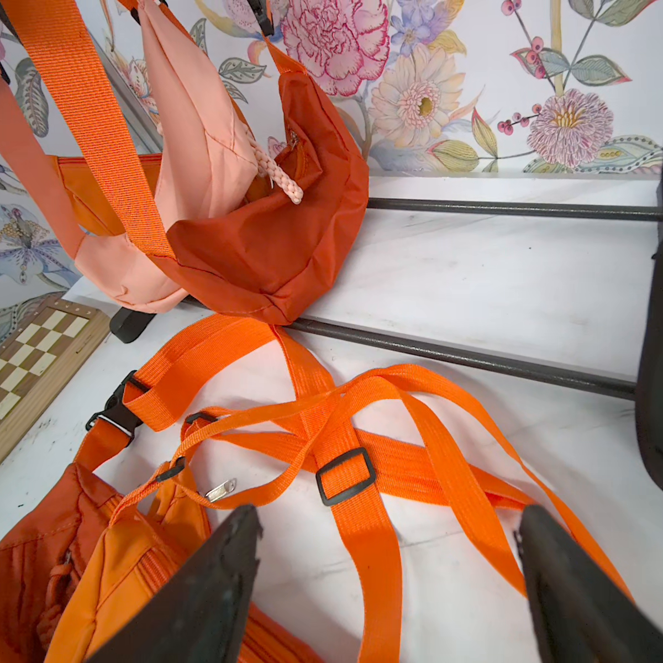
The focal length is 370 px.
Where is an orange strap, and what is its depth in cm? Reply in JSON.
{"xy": [51, 26], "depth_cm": 21.2}
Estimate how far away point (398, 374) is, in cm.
31.8
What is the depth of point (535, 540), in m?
0.09
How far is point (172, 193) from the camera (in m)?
0.36
